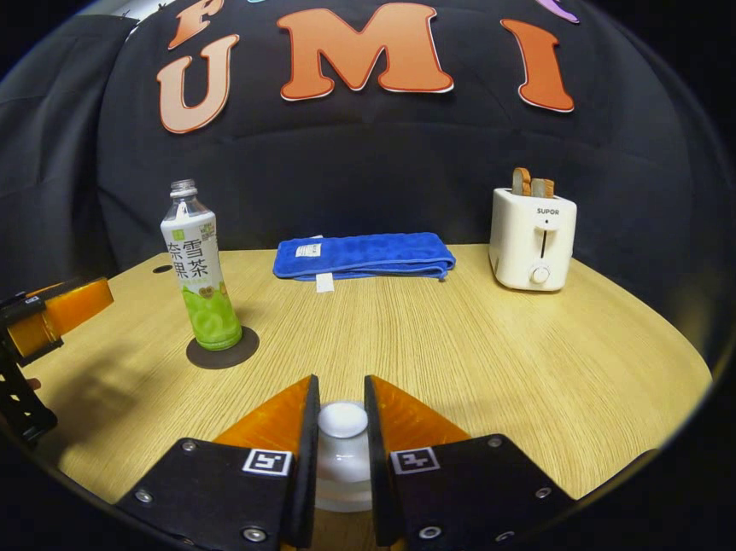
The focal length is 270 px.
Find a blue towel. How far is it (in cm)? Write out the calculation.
Pixel: (386, 253)
Opposite edges: (276, 257), (451, 255)
Apparent size = sqrt((451 - 276)^2 + (257 - 255)^2) = 175 px
True size ≈ 39.0 cm
Distance = focal length * true size / apparent size = 270 * 39.0 / 175 = 60.2 cm
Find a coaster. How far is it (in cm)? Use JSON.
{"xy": [215, 360], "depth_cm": 27.9}
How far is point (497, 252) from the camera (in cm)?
44.1
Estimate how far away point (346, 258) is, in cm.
57.8
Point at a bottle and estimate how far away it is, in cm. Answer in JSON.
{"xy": [188, 225], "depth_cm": 23.0}
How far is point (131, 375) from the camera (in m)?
0.23
